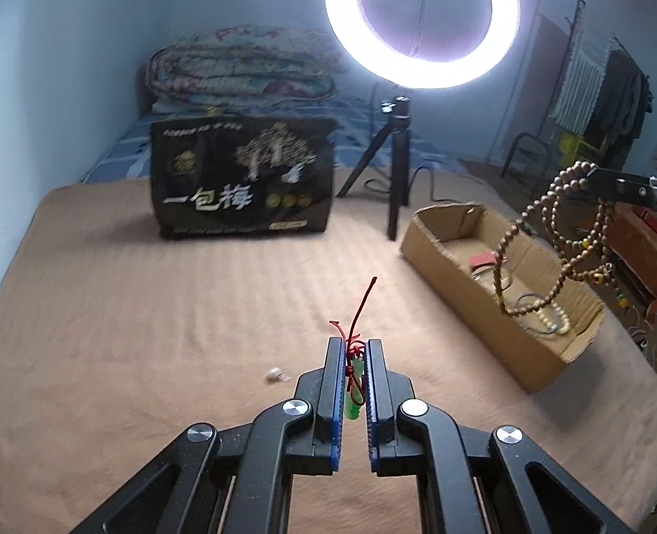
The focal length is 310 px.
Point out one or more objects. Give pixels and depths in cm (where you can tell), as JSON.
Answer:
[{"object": "small white pearl", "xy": [274, 375], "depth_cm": 25.1}, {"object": "green pendant", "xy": [354, 396], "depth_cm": 11.8}, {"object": "black printed bag", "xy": [244, 189], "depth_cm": 37.0}, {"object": "black tripod", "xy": [397, 163], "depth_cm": 41.6}, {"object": "ring light", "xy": [421, 20]}, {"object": "cardboard box", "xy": [541, 354], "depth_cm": 23.3}]

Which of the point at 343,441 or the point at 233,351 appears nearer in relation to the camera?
the point at 343,441

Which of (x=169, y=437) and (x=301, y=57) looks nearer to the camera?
(x=169, y=437)

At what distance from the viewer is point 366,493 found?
0.600 ft

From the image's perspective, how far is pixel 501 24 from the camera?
269 millimetres

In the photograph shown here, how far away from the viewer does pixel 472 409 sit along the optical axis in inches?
9.53

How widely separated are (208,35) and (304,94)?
439 millimetres

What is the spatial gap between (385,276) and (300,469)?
1.048 ft

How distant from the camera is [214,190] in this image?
35.8cm

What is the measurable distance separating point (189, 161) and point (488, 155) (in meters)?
2.311

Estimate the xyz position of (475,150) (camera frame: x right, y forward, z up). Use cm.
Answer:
(107.8, 199.1, 87.3)

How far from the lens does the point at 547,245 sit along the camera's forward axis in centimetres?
51.6

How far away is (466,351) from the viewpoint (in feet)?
0.966

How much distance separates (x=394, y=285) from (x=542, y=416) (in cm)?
23.3

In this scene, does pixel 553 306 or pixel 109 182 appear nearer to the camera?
pixel 553 306

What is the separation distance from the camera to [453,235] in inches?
17.69

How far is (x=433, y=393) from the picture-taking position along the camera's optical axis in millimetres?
254

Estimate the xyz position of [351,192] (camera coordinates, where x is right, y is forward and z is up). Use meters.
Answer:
(0.040, 0.538, 0.132)
